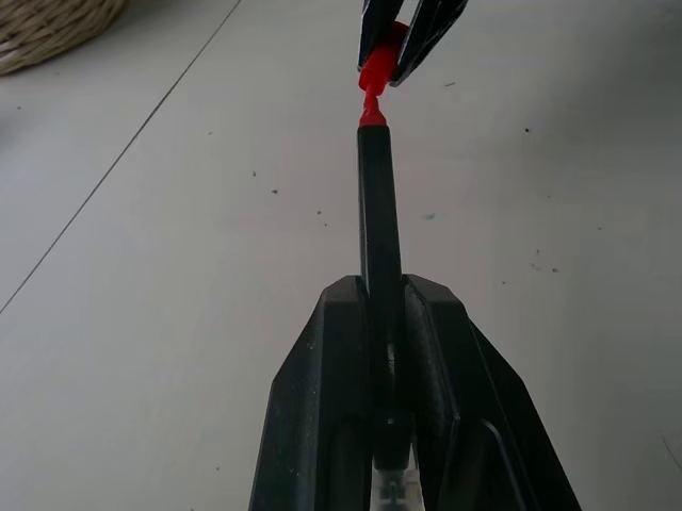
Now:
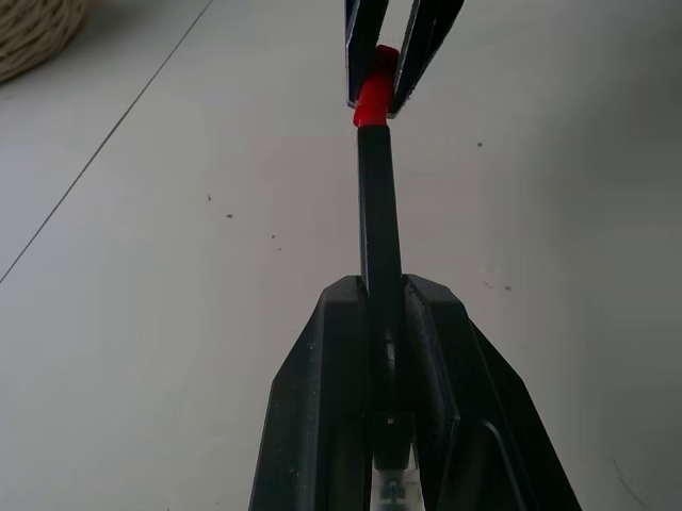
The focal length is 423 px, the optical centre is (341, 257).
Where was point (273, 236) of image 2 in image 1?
[291, 201]
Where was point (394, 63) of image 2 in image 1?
[406, 36]
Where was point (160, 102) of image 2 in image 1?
[193, 79]
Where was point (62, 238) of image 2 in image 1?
[100, 198]
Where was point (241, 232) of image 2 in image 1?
[262, 196]
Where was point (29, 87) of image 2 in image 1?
[74, 63]
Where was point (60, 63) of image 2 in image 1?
[103, 41]
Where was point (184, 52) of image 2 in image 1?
[218, 33]
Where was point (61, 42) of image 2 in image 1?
[104, 21]
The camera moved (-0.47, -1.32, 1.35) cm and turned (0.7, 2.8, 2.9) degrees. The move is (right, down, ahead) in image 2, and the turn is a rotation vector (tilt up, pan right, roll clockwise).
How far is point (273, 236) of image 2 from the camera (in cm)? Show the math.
Same point in image 1: (291, 201)
Lens distortion: small
With the camera's turn undone = (291, 201) rotated by (-0.7, -2.8, -2.9) degrees = (267, 209)
Disparity in y = 209 − 236 = -27 px
Pixels from centre = 209 − 257 = -48 px
Depth = (focal length × move down − pixels from centre × move ahead) / disparity = (423 × (-1.32) − (-48) × 1.35) / (-27) = (-558.36 − (-64.8)) / (-27) = -493.56 / (-27) = 18.3 cm
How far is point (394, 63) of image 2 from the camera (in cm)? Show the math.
Same point in image 1: (406, 36)
Lens distortion: small
With the camera's turn undone = (406, 36) rotated by (-0.7, -2.8, -2.9) degrees = (374, 41)
Disparity in y = 41 − 63 = -22 px
Pixels from centre = 41 − 257 = -216 px
Depth = (focal length × move down − pixels from centre × move ahead) / disparity = (423 × (-1.32) − (-216) × 1.35) / (-22) = (-558.36 − (-291.6)) / (-22) = -266.76 / (-22) = 12.1 cm
